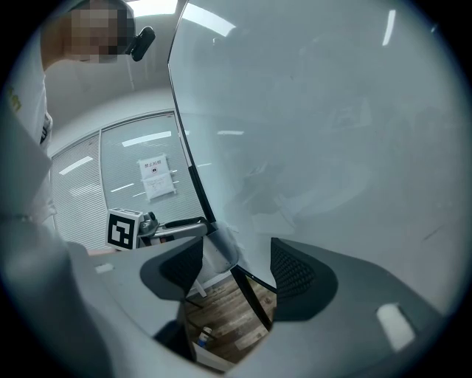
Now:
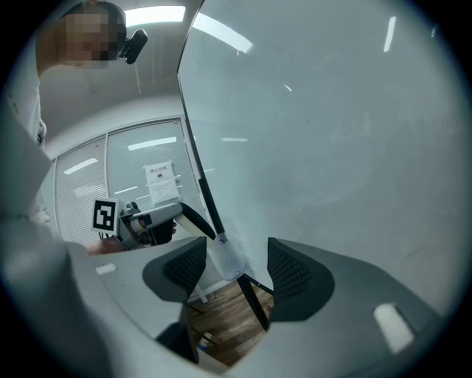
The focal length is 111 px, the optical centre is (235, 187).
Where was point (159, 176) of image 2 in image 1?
[154, 170]
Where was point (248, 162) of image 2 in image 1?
[234, 140]
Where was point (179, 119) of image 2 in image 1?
[173, 112]
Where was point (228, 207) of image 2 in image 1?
[218, 194]
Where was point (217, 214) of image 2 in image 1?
[208, 204]
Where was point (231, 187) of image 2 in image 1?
[219, 172]
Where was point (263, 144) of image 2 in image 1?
[248, 117]
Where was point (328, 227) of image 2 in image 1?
[326, 206]
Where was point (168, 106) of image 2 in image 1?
[161, 100]
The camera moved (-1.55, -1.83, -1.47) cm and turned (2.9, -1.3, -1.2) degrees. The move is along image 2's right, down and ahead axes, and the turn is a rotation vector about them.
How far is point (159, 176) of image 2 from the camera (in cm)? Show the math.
Match in image 1: (154, 170)
Lens distortion: too large to triangulate
Depth ≈ 114.3 cm
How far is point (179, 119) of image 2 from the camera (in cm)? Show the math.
Match in image 1: (173, 112)
Lens distortion: too large to triangulate
Depth ≈ 137.5 cm
